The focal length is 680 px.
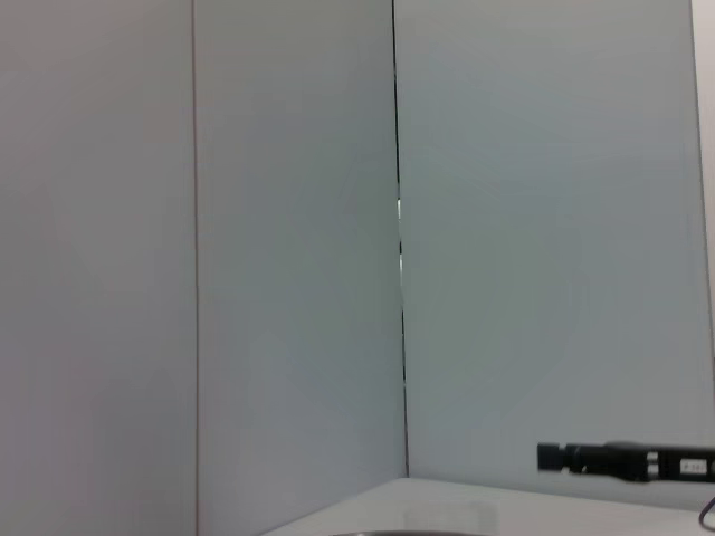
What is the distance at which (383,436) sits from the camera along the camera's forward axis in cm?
93.9

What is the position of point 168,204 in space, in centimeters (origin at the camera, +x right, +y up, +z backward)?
(-17.2, 6.2, -64.5)

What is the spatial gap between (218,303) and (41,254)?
0.194 meters

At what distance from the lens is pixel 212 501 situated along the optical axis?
0.669 metres

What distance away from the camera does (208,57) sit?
703mm

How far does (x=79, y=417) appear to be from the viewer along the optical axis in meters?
0.555

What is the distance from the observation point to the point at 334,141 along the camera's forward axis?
34.95 inches

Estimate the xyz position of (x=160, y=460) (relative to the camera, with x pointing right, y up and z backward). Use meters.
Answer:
(-0.171, -0.172, -0.619)

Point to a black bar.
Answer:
(626, 460)

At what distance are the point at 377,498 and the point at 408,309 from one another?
0.274 metres

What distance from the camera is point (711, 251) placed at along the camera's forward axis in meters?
0.787

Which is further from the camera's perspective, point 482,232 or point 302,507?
point 482,232

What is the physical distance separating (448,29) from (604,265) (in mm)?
408

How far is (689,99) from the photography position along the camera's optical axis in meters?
0.798

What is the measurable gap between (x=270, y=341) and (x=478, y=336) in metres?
0.319

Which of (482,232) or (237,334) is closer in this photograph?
(237,334)

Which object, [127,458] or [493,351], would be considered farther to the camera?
[493,351]

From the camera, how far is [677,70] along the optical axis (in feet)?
2.645
